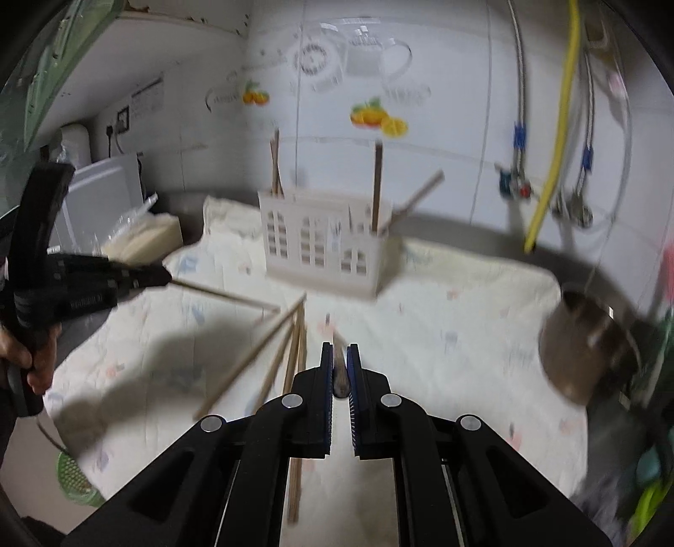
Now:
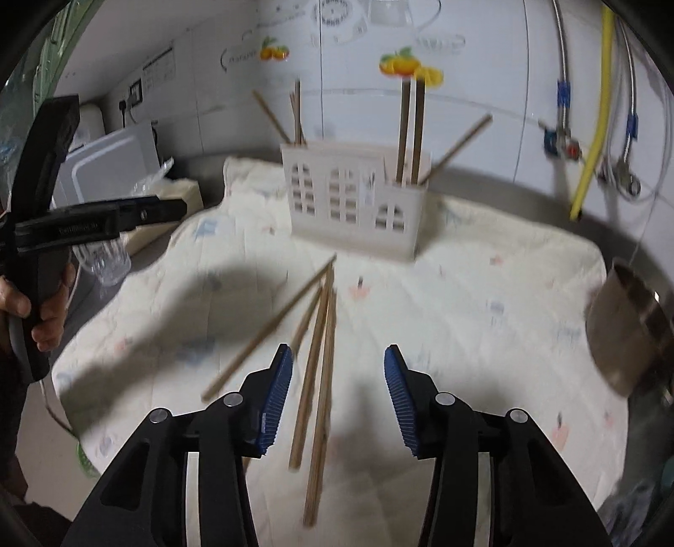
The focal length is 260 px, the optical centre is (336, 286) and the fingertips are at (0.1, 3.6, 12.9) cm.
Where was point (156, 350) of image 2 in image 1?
[148, 376]
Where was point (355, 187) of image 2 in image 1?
[323, 234]
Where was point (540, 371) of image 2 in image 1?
[491, 388]
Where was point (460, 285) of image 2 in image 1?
[417, 319]
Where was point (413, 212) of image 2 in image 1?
[374, 257]
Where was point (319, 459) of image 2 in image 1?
[297, 467]
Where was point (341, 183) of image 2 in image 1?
[311, 231]
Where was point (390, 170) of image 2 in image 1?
[355, 220]
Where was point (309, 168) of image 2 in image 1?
[283, 216]
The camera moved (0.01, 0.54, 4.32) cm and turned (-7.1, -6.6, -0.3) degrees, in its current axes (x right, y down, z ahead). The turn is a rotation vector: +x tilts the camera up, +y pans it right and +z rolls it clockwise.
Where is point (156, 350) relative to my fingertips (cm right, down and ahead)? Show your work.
Match in image 1: (148, 376)
Lens distortion: too large to triangulate
Depth by eye ≈ 22.8 cm
Right of the camera ≈ -19.6 cm
Down from the camera ≈ 7.1 cm
Offset = (right, down, depth) - fingertips = (-19.6, 7.1, 22.8) - (0.1, 3.6, 12.9) = (-19.7, 3.5, 9.9) cm
If I closed now, would that point be between the fingertips? no
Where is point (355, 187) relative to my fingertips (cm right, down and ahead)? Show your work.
Match in image 1: (323, 234)
Lens distortion: too large to triangulate
Depth by eye ≈ 29.2 cm
Right of the camera ≈ 2.3 cm
Down from the camera ≈ -11.8 cm
Offset = (right, down, depth) - fingertips = (2.3, -11.8, 29.2) - (0.1, 3.6, 12.9) = (2.2, -15.4, 16.3) cm
If I closed now, would that point be between the fingertips? no
